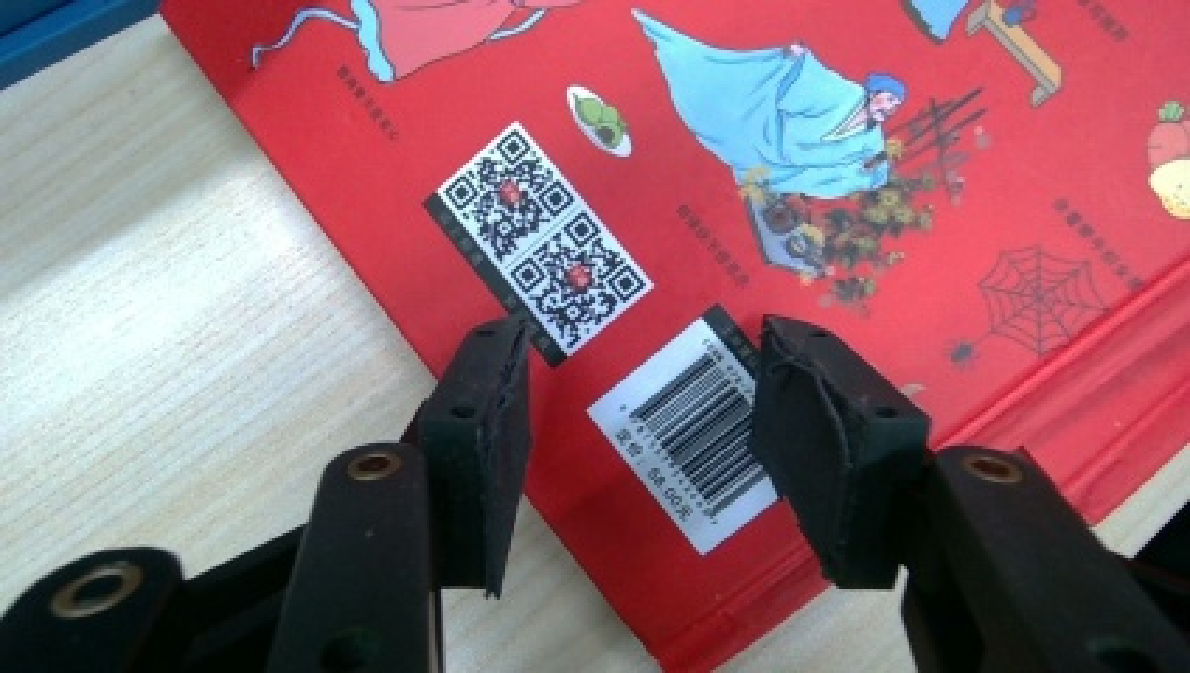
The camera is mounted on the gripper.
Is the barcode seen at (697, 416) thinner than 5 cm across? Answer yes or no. Yes
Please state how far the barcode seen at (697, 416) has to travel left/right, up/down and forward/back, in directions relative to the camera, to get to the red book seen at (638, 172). Left by 0.9 cm, then up by 3.9 cm, then forward by 0.2 cm
